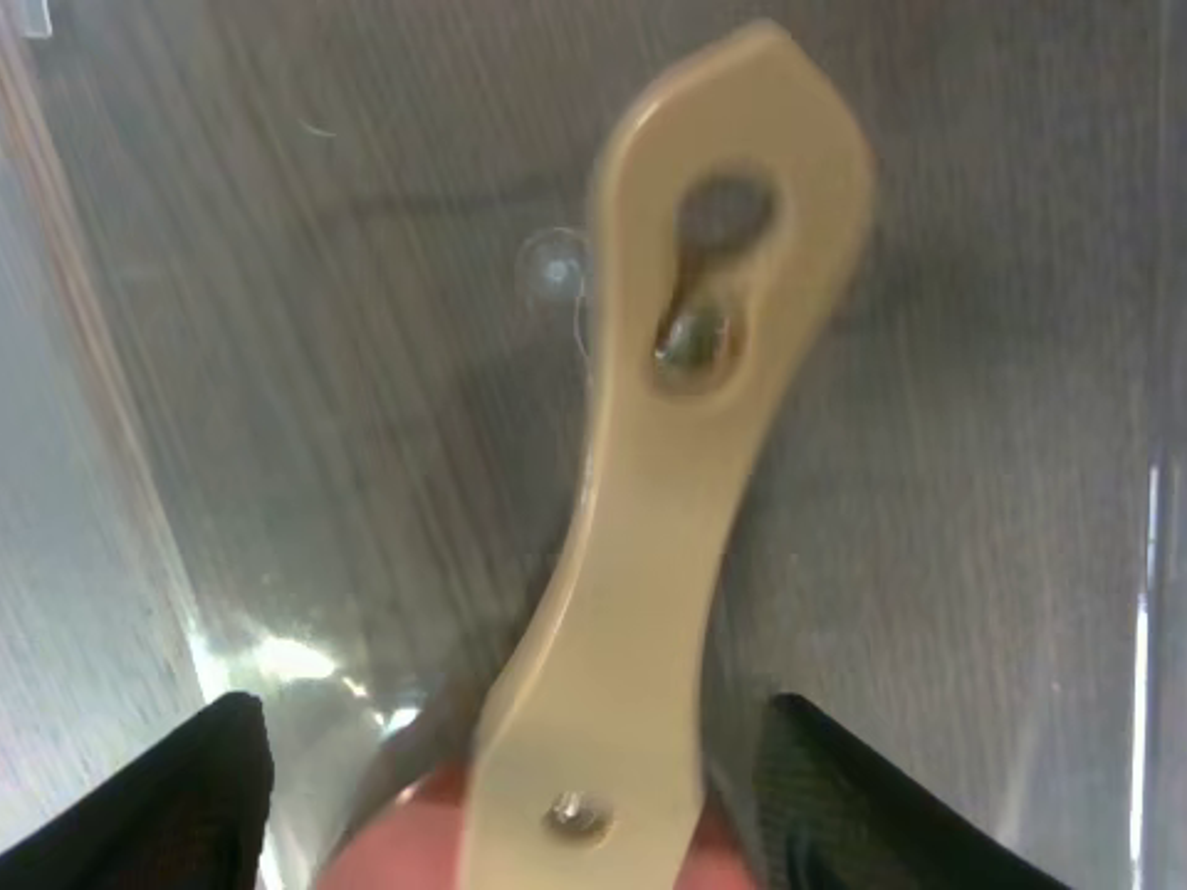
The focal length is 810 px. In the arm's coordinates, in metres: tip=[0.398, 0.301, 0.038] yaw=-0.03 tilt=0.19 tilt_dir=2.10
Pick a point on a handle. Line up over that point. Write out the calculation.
Handle: at (589, 718)
Spot straight below the gripper: (523, 637)
Offset right in the image: about 0.010 m
Offset up in the image: about -0.013 m
Image right, in the arm's axes = (cos(yaw), sin(yaw)) = (cos(-0.03), sin(-0.03)) = (1.000, -0.030)
Image up, in the arm's axes = (-sin(yaw), cos(yaw)) = (0.030, 1.000)
Move = offset right * image right + offset up * image up = 0.010 * (1.000, -0.030) + (-0.013) * (0.030, 1.000) = (0.010, -0.013) m
New position = tip + move = (0.398, 0.301) + (0.010, -0.013) = (0.408, 0.288) m
Length of the move = sqrt(0.010^2 + (-0.013)^2) = 0.016 m
Lined up to begin with (within 0.02 m)? 0.016 < 0.02, so yes
